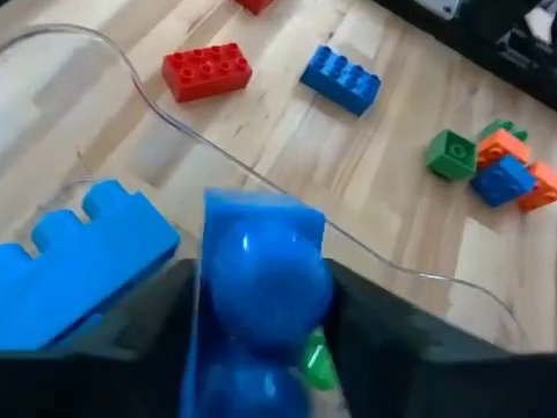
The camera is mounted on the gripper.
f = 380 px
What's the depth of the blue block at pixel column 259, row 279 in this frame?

Roughly 8.3 cm

